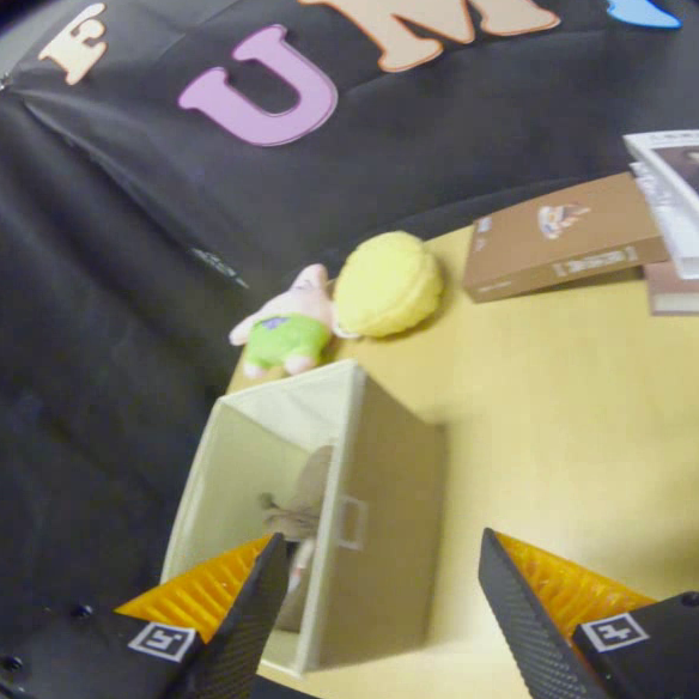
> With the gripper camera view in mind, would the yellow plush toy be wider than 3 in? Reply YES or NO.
YES
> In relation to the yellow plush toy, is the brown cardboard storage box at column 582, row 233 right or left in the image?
right
